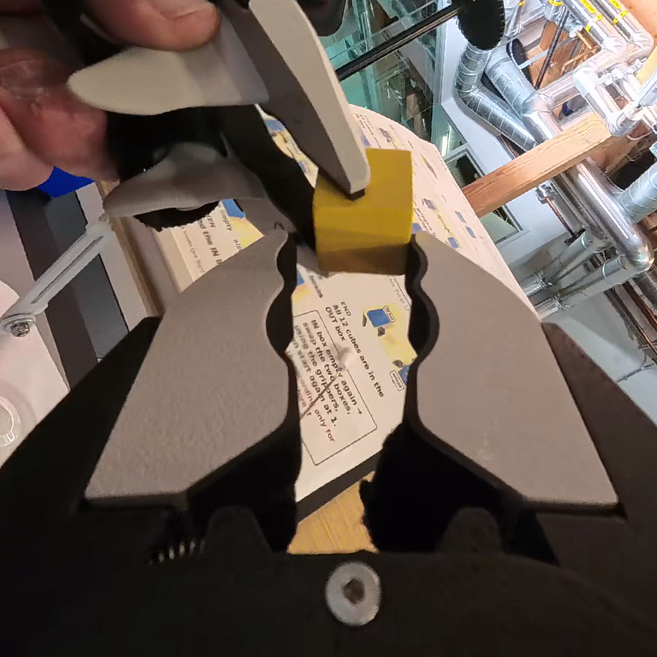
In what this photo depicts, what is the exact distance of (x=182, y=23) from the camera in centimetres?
10.9

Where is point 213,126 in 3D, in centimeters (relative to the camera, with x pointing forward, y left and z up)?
(15.6, 3.9, 7.1)

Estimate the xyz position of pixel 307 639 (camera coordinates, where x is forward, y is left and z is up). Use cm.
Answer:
(5.1, 0.2, -3.0)

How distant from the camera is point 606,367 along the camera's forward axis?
424.2cm

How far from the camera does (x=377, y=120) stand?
450 mm

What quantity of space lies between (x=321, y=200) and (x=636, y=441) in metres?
0.082

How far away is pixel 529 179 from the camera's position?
262.5 centimetres

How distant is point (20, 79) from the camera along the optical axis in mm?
129

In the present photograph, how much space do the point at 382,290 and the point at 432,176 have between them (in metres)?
0.214

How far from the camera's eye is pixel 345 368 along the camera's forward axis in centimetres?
29.5

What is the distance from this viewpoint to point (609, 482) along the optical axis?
0.066 metres

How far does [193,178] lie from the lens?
5.94 inches

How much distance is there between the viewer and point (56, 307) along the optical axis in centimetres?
44.7

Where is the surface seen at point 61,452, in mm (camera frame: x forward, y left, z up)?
(73, 38, -17)
